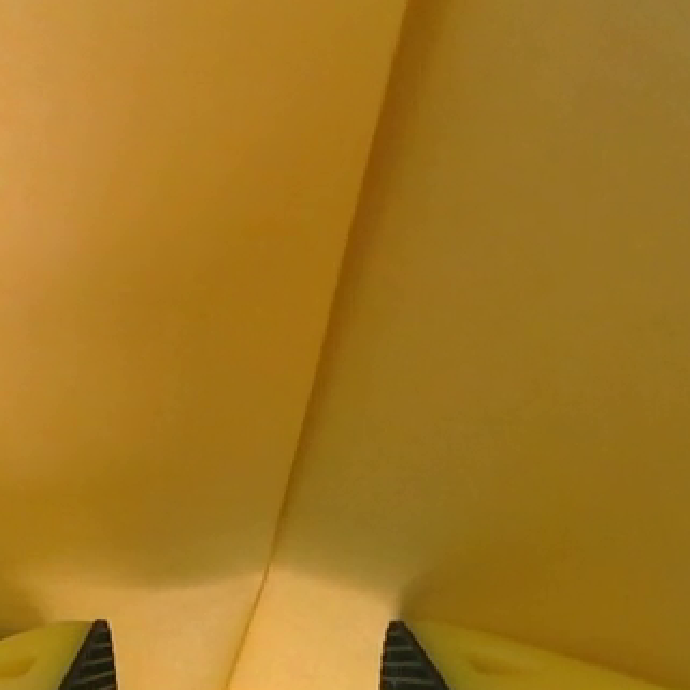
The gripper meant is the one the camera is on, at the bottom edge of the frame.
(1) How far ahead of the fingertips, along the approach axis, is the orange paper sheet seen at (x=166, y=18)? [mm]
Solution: 10 mm
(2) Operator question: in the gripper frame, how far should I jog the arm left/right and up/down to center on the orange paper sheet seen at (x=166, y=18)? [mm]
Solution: 8 mm left; 65 mm up
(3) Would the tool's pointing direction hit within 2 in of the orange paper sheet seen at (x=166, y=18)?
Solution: no
